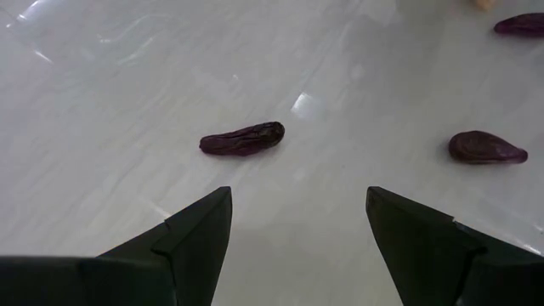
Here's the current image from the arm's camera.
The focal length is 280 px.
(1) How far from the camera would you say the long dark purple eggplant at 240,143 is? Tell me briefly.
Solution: Estimated at 187 mm.
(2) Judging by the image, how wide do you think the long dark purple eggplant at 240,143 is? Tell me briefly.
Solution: My estimate is 18 mm.
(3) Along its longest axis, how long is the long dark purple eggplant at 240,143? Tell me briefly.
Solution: Maybe 57 mm.
